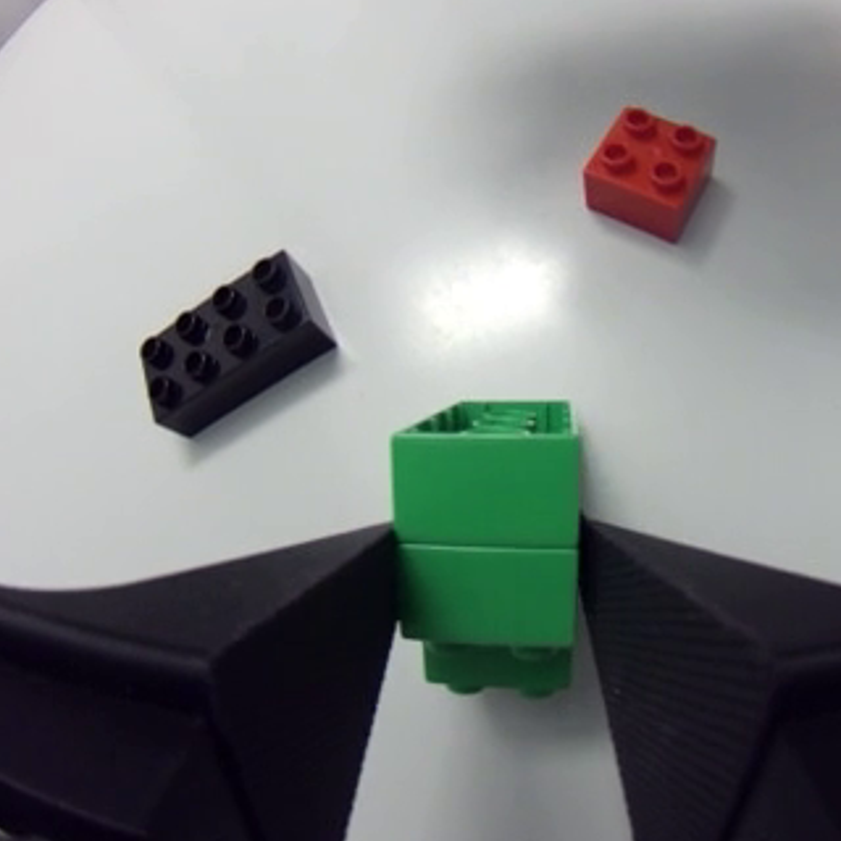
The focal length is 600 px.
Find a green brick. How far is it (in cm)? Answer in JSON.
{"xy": [490, 458], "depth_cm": 9.6}
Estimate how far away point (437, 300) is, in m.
0.183
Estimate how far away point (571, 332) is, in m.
0.171
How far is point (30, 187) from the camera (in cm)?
27.5
